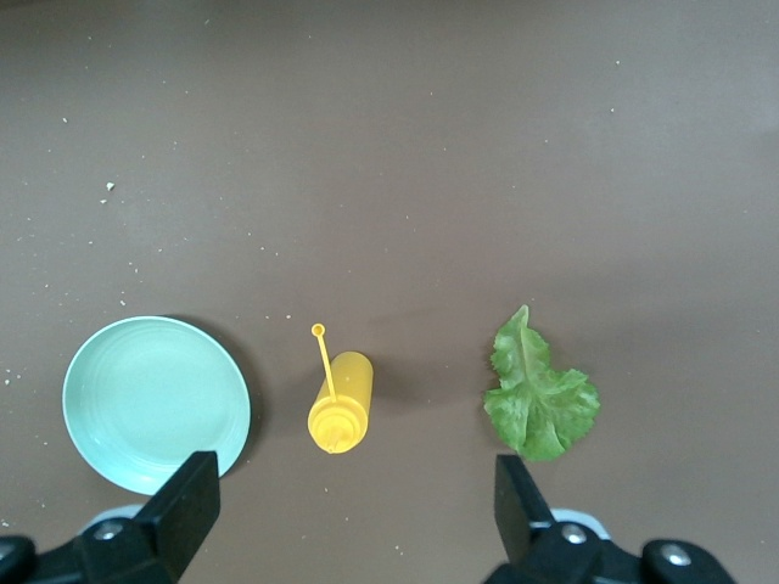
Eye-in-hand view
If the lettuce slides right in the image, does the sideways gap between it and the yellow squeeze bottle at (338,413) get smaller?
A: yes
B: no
B
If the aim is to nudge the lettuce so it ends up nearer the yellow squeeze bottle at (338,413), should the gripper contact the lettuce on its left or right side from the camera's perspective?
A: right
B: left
A
